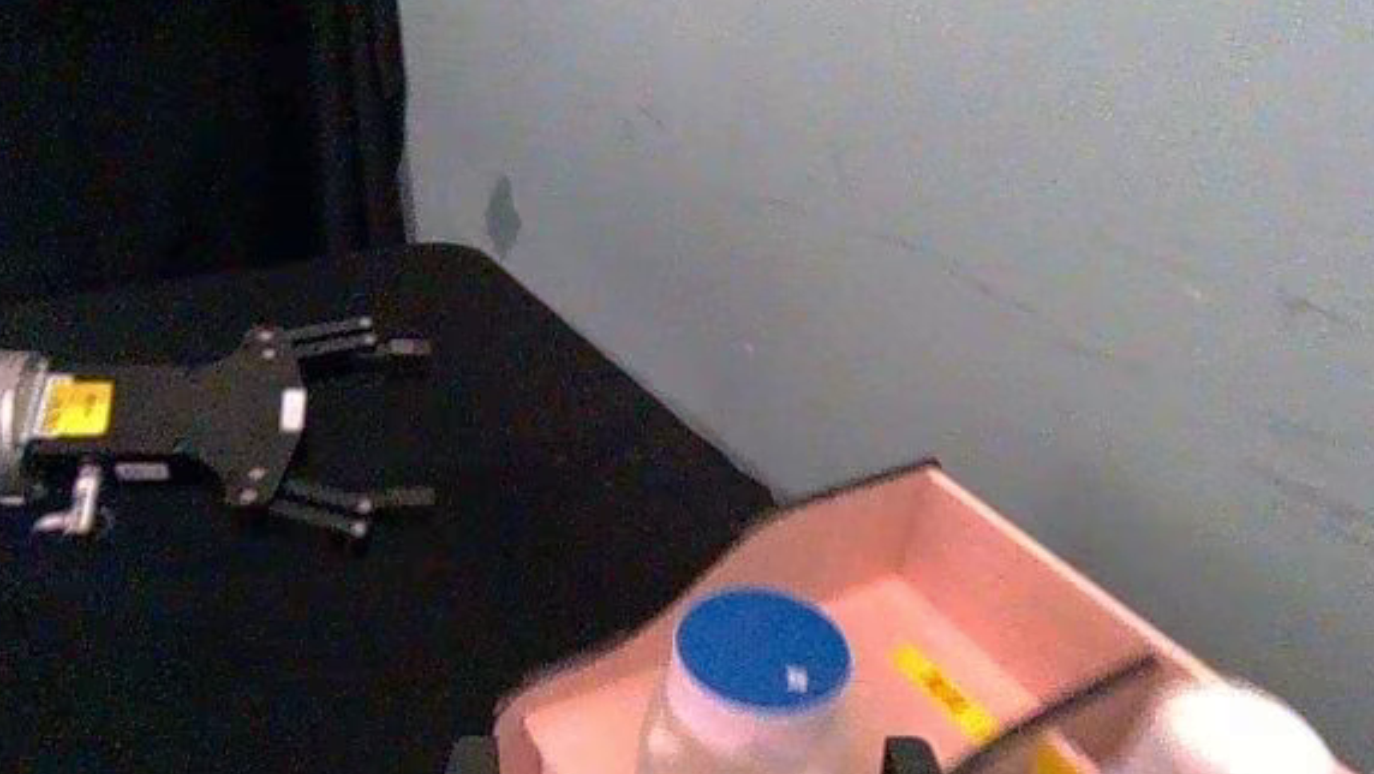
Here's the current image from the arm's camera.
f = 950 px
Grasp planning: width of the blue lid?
4.8 cm
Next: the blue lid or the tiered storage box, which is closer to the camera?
the blue lid
